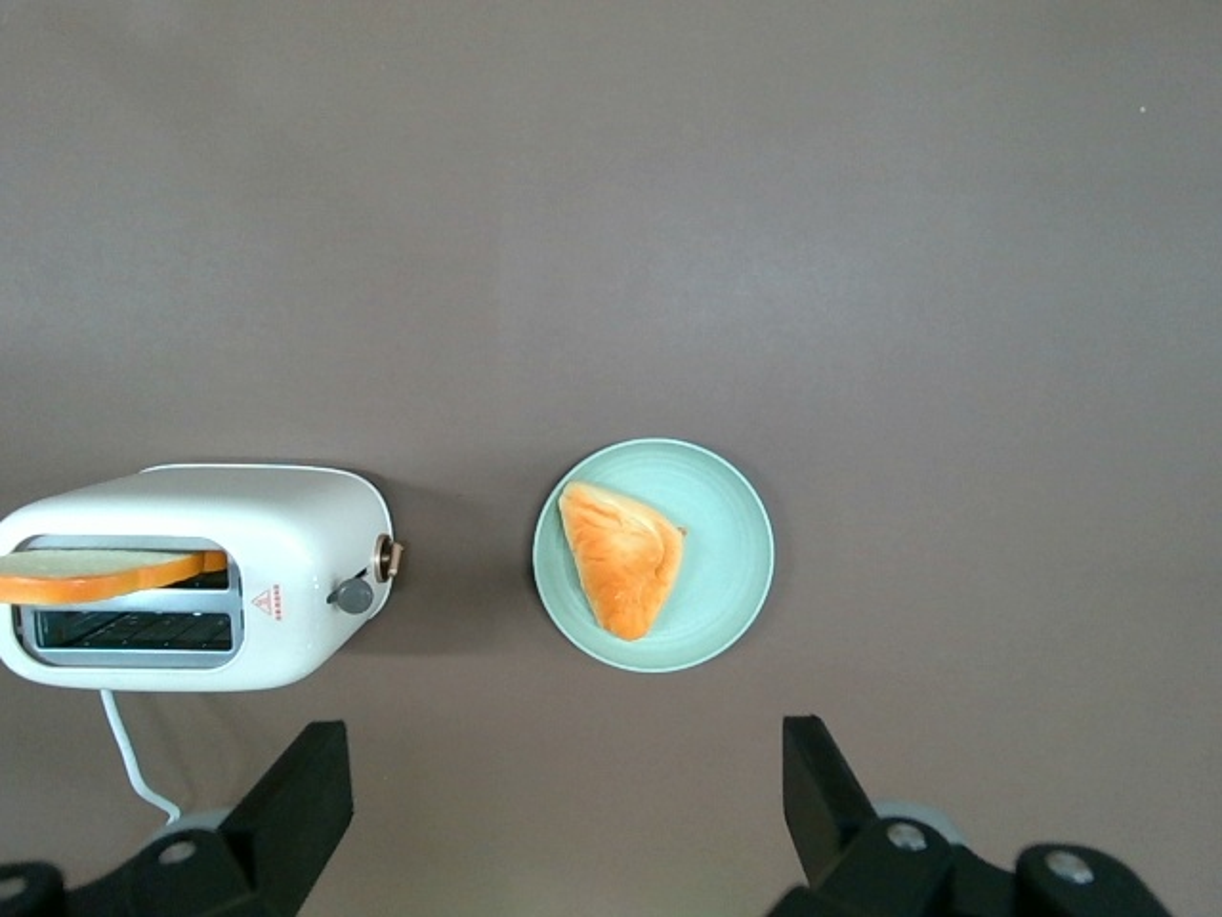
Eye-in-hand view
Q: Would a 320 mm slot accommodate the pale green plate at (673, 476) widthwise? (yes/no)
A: Yes
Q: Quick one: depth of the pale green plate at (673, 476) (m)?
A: Approximately 0.615 m
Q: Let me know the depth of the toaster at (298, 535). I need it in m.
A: Approximately 0.478 m
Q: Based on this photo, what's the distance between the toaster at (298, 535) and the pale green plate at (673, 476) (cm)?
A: Approximately 29.1 cm
